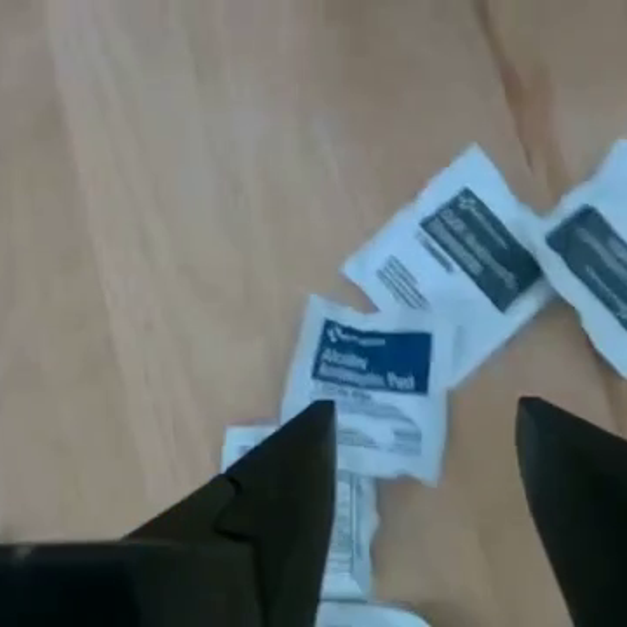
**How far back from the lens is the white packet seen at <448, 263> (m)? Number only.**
0.166

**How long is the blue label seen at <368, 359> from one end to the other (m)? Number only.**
0.033

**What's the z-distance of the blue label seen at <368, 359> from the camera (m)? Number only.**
0.165

